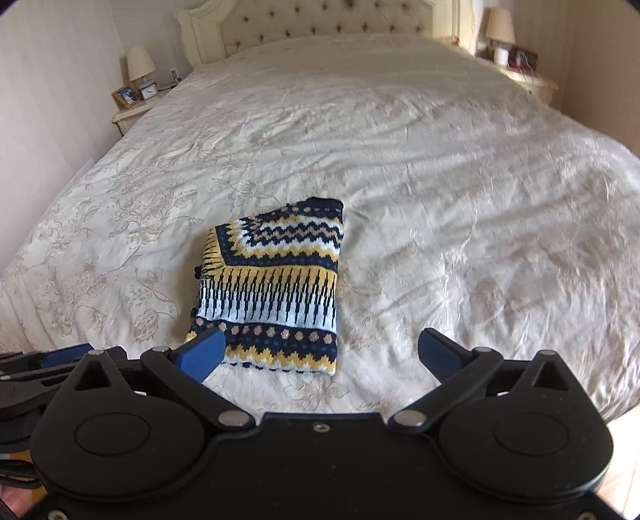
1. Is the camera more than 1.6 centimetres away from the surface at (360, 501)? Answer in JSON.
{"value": true}
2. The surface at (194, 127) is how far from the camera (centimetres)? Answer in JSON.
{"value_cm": 92.0}
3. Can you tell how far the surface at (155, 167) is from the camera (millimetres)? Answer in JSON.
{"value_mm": 819}
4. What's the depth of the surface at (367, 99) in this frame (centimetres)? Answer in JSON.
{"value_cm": 87.6}
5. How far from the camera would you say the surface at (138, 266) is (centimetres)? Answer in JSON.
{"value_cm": 58.5}
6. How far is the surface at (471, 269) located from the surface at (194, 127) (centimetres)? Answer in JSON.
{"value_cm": 98.7}
